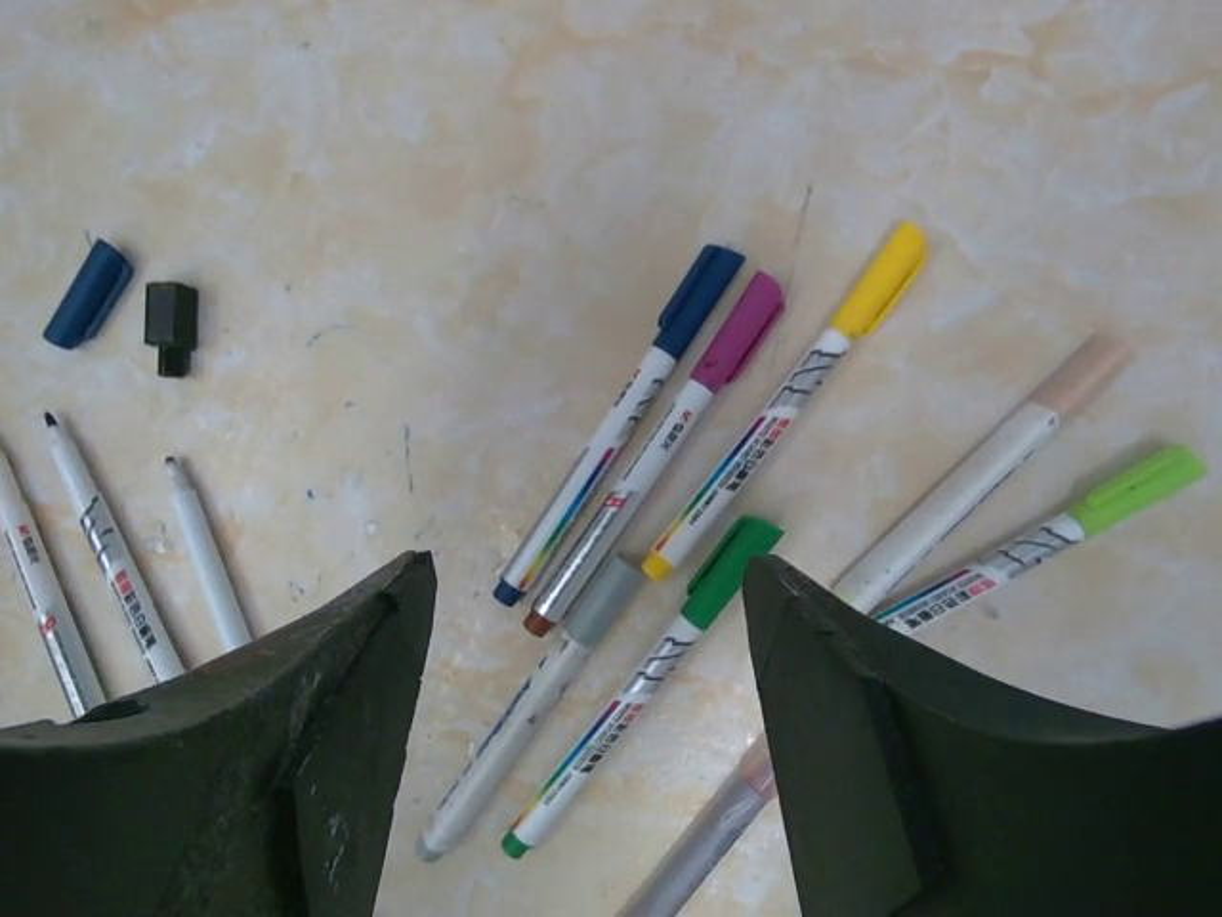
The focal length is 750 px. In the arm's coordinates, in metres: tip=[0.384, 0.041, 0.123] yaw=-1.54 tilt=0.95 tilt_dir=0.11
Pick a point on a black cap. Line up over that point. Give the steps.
Black cap: pixel (172, 304)
Going straight down, the gripper lands at: (629, 548)
Offset right in the picture ≈ -0.163 m
Offset up in the picture ≈ 0.084 m
Picture right, in the arm's axes = (cos(yaw), sin(yaw)) = (cos(-1.54), sin(-1.54)) = (0.031, -1.000)
Picture up, in the arm's axes = (-sin(yaw), cos(yaw)) = (1.000, 0.031)
Move = offset right × picture right + offset up × picture up = -0.163 × (0.031, -1.000) + 0.084 × (1.000, 0.031) = (0.079, 0.166) m
Target = tip + move = (0.384, 0.041) + (0.079, 0.166) = (0.463, 0.207) m
Distance to move = √(0.079² + 0.166²) = 0.184 m
Lined up before the move (within 0.02 m)? 0.184 ≥ 0.02, so no
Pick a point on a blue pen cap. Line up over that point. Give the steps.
Blue pen cap: pixel (715, 268)
Going straight down, the gripper lands at: (629, 548)
Offset right in the picture ≈ 0.028 m
Offset up in the picture ≈ 0.092 m
Picture right, in the arm's axes = (cos(yaw), sin(yaw)) = (cos(-1.54), sin(-1.54)) = (0.031, -1.000)
Picture up, in the arm's axes = (-sin(yaw), cos(yaw)) = (1.000, 0.031)
Move = offset right × picture right + offset up × picture up = 0.028 × (0.031, -1.000) + 0.092 × (1.000, 0.031) = (0.093, -0.025) m
Target = tip + move = (0.384, 0.041) + (0.093, -0.025) = (0.477, 0.016) m
Distance to move = √(0.093² + (-0.025)²) = 0.096 m
Lined up before the move (within 0.02 m)? 0.096 ≥ 0.02, so no
